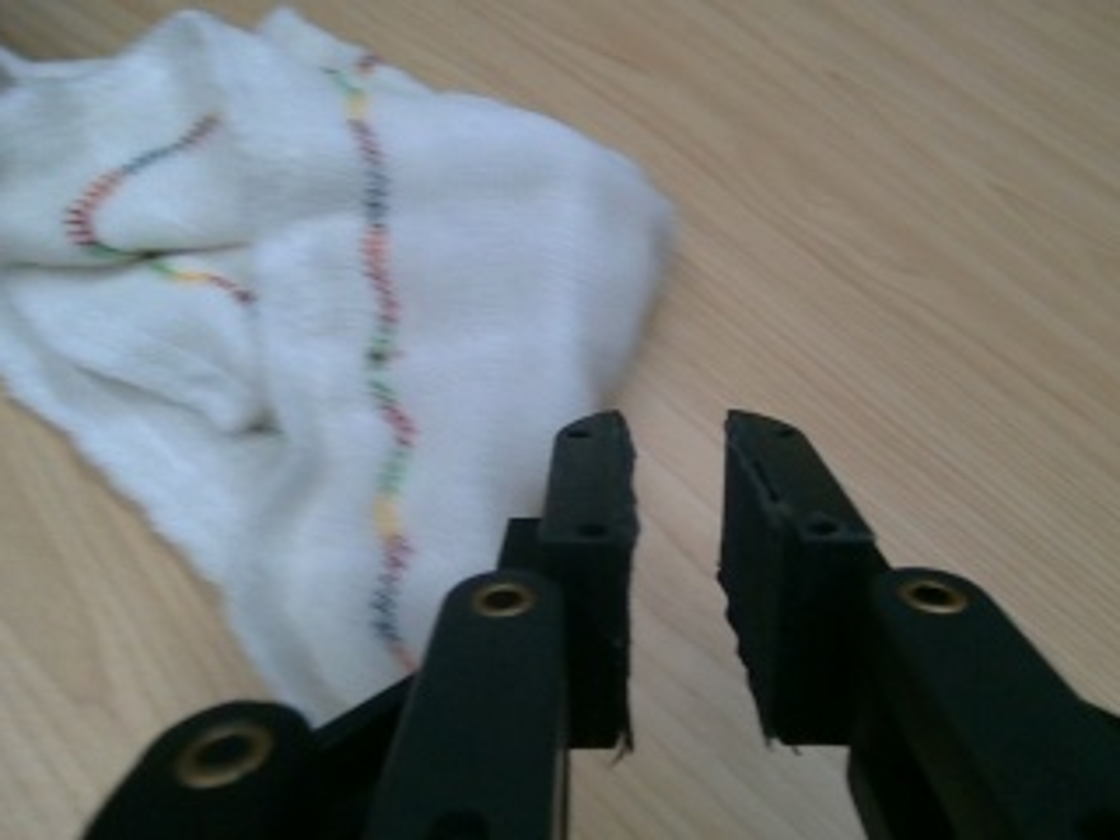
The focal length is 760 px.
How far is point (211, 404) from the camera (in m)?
0.167
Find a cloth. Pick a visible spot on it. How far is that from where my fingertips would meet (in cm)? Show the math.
Where the fingertips would meet: at (671, 463), depth: about 11.2 cm
Cloth: at (222, 316), depth: about 16.7 cm
Ahead = object depth - fingertip depth = 16.7 - 11.2 = 5.5 cm
Right of the fingertips: about -9.4 cm
Down from the fingertips: about -2.9 cm
Total distance = sqrt(ahead^2 + right^2 + down^2) = sqrt(5.5^2 + (-9.4)^2 + (-2.9)^2) = 11.3 cm
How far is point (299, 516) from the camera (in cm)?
14.9
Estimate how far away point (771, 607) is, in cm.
7.7
